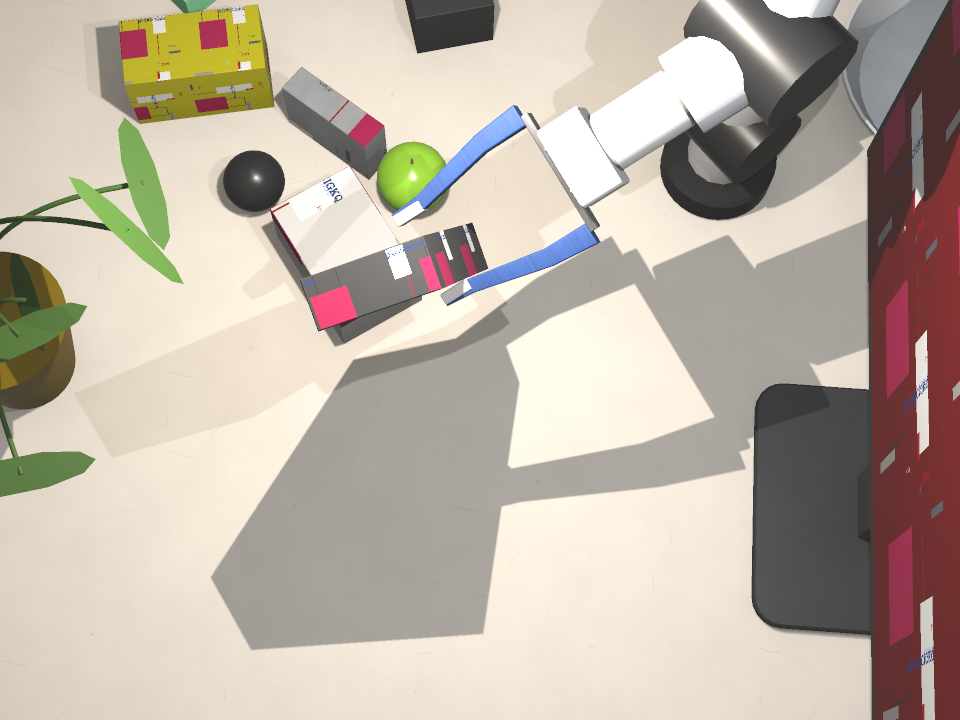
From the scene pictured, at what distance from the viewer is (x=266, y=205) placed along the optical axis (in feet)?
4.75

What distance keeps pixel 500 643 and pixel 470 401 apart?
21.8 centimetres

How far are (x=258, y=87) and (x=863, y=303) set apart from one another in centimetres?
59.6

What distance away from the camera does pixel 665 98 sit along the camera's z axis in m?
1.07

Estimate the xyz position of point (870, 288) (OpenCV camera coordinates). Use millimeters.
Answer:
(335, -61, 1352)

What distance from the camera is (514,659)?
4.413 ft

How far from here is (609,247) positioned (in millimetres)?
1469

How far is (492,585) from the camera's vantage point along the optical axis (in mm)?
1366

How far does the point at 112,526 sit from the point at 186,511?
6.5 centimetres

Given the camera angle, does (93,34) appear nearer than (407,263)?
No

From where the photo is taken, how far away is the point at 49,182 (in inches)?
58.43

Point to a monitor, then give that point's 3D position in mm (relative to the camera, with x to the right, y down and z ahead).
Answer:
[909, 427], at (324, 51, 1191)

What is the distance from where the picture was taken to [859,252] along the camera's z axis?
147.1 centimetres

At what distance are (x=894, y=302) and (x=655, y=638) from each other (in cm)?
34.9

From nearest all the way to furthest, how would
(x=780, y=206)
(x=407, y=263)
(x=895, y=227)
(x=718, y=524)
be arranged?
(x=407, y=263)
(x=895, y=227)
(x=718, y=524)
(x=780, y=206)

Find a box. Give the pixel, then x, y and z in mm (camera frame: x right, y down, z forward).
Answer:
[393, 275], at (-58, -57, 1062)

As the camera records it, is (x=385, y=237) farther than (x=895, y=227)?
Yes

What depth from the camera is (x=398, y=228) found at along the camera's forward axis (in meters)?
1.47

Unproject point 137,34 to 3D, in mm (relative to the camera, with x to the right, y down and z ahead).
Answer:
(-315, -299, 1448)
